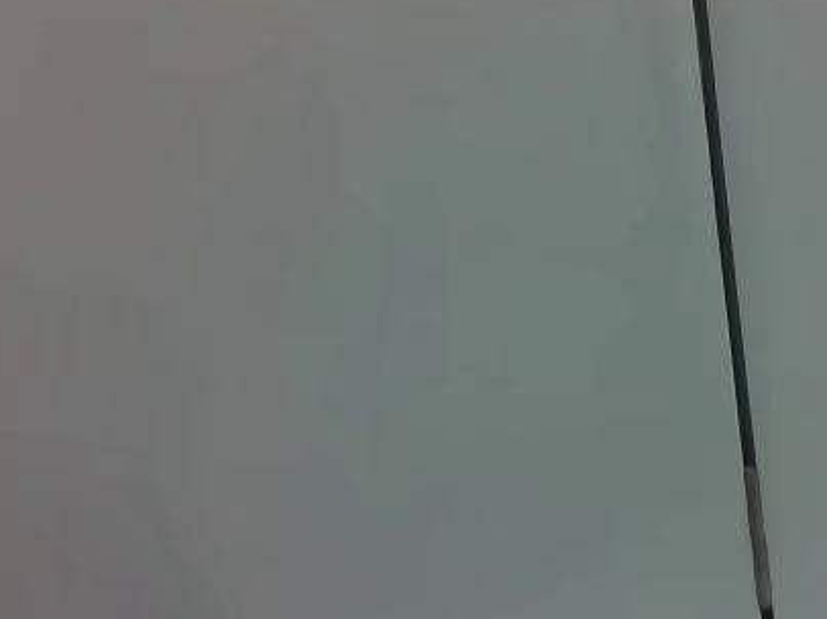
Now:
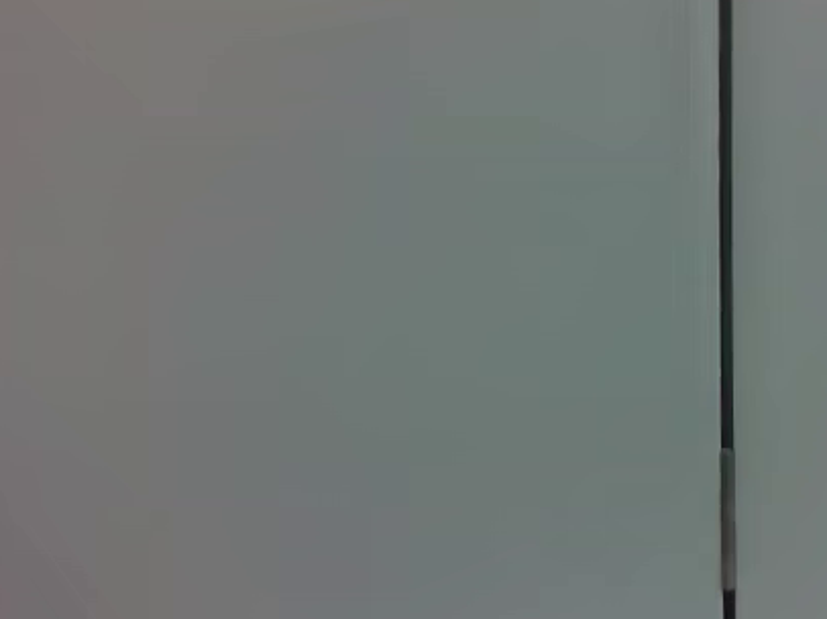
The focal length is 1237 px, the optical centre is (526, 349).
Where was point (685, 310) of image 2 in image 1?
[695, 333]
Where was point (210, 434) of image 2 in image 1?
[243, 499]
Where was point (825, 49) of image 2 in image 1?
[807, 66]
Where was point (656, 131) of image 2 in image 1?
[649, 161]
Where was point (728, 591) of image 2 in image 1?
[765, 608]
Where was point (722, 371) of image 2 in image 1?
[737, 389]
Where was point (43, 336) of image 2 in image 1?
[73, 420]
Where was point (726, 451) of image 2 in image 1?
[749, 469]
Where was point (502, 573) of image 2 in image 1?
[540, 608]
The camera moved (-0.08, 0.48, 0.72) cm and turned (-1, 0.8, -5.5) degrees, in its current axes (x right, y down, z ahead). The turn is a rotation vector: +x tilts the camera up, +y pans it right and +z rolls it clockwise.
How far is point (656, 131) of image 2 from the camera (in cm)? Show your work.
Match in image 1: (649, 161)
Lens distortion: small
Without the rotation = (649, 161) rotated by (1, -0.8, 5.5) degrees = (650, 151)
Parallax in y = 151 - 131 = 20 px
Pixels from centre = 151 - 349 = -198 px
Depth = (focal length · move down - pixels from centre · move ahead) / parallax = (1237 · 0.48 - (-198) · 0.72) / 20 = (593.76 - (-142.56)) / 20 = 736.32 / 20 = 36.8 cm
